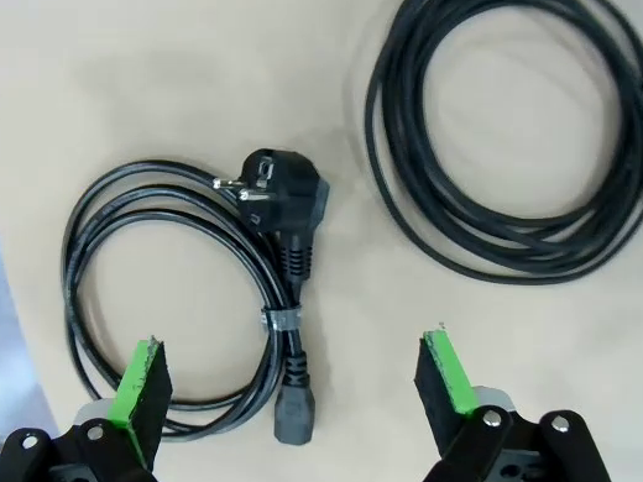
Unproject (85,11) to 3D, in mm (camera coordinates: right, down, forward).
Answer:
(-137, -135, 213)

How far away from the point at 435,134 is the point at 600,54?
4.07 inches

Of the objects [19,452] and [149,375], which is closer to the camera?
[19,452]

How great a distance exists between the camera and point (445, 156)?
21.2 cm

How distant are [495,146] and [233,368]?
18.8 centimetres

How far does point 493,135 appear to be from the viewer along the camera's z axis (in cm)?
20.6

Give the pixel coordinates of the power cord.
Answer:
[286,197]

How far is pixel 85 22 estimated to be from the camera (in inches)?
8.47

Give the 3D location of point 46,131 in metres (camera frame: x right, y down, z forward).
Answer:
(-0.167, -0.067, 0.232)

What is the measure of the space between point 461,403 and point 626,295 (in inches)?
6.95

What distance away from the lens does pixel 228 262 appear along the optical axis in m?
0.236

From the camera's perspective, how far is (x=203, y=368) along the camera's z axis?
0.253 m

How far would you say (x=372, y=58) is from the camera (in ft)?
0.674

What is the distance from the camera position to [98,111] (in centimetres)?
22.6

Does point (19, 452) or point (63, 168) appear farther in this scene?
point (63, 168)

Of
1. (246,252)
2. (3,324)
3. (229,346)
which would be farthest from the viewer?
(3,324)

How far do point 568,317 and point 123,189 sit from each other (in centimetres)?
25.9

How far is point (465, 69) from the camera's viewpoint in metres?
0.201
